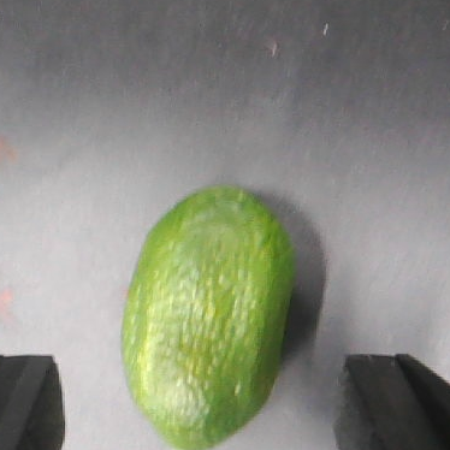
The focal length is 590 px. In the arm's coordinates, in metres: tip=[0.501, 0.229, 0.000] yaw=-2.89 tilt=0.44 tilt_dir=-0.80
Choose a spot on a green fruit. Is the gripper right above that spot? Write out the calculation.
Green fruit: at (211, 290)
Where the gripper would land: (231, 348)
Error right in the image ≈ -0.006 m
Error up in the image ≈ 0.016 m
Image right, in the arm's axes = (cos(yaw), sin(yaw)) = (cos(-2.89), sin(-2.89)) = (-0.969, -0.249)
Image up, in the arm's axes = (-sin(yaw), cos(yaw)) = (0.249, -0.969)
Move = error right * image right + error up * image up = -0.006 * (-0.969, -0.249) + 0.016 * (0.249, -0.969) = (0.010, -0.014) m
Goal = tip + move = (0.501, 0.229) + (0.010, -0.014) = (0.511, 0.215) m
Distance to move = sqrt(0.010^2 + (-0.014)^2) = 0.017 m
Lined up (within 0.02 m)? 0.017 < 0.02, so yes
